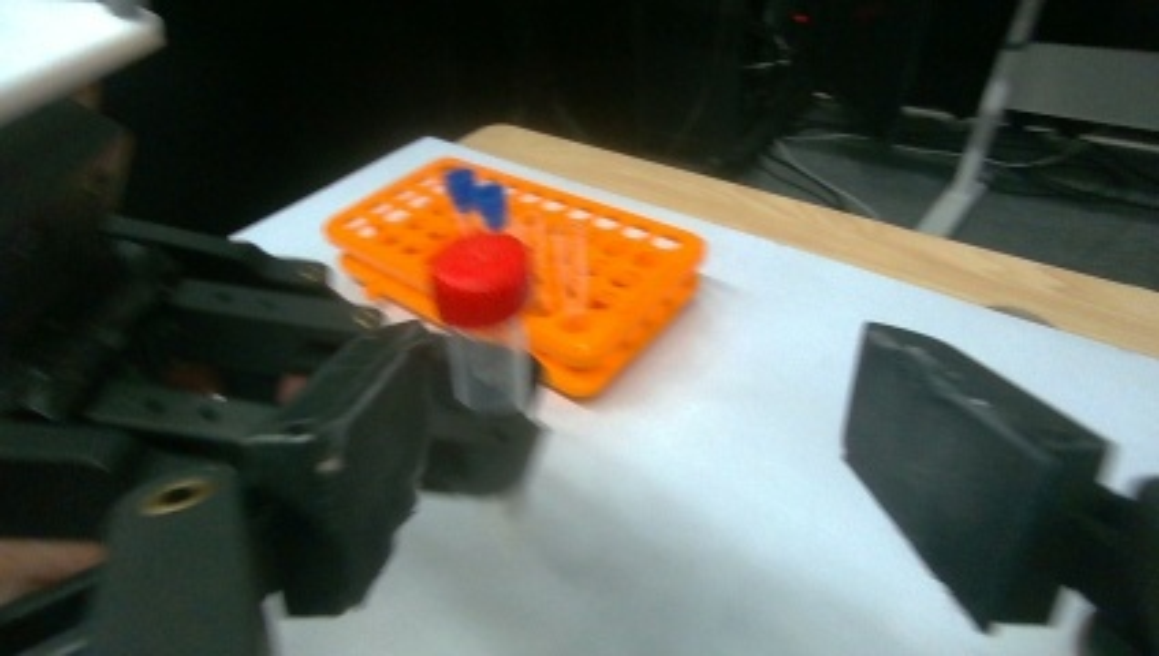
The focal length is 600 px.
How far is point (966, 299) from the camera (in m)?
0.394
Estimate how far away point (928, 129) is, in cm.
187.7
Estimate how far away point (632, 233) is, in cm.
37.6
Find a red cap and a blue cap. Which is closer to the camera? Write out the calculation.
Red cap: at (479, 280), depth ≈ 11.1 cm
Blue cap: at (487, 192), depth ≈ 29.3 cm
Depths: 11.1 < 29.3
Closer to the camera: red cap
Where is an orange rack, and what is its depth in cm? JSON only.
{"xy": [616, 261], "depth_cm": 35.0}
